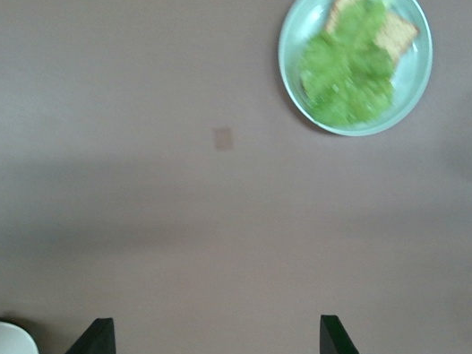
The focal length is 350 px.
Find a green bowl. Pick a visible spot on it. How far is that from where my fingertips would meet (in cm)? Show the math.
Where the fingertips would meet: at (219, 323), depth ≈ 16.4 cm
Green bowl: at (308, 12), depth ≈ 44.2 cm
Ahead = object depth − fingertip depth = 44.2 − 16.4 = 27.8 cm
Right of the fingertips ≈ 9.7 cm
Down from the fingertips ≈ -29.1 cm
Total distance = √(ahead² + right² + down²) = √(27.8² + 9.7² + (-29.1)²) = 41.4 cm
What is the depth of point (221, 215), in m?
0.488
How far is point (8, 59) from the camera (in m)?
0.435
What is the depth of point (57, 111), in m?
0.449
